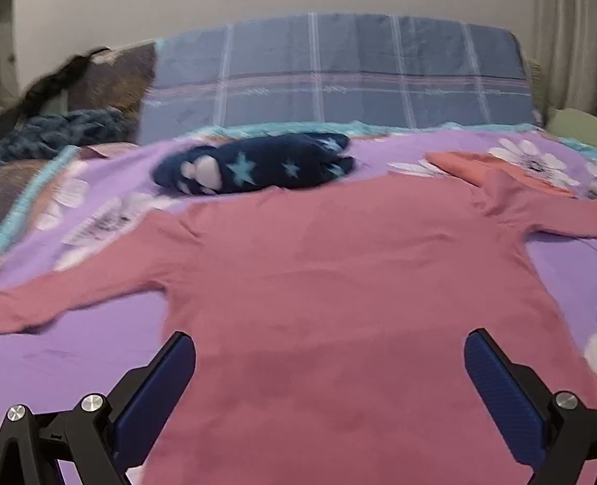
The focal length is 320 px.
Find the real distance, not the image one, between point <509, 251> and point <570, 42>. Report lengths in cm. Number only.
147.5
What's the z-distance of point <570, 42> from the camera in cm? Number only.
87.6
what is distance of point <455, 43> to the camera
Report lengths in cm. Number only.
99.1
How far is point <364, 144> from where the picture was taken in cm? Number only.
77.9
Could you estimate how far point <279, 127> is from the camera in cm? Number only.
93.9
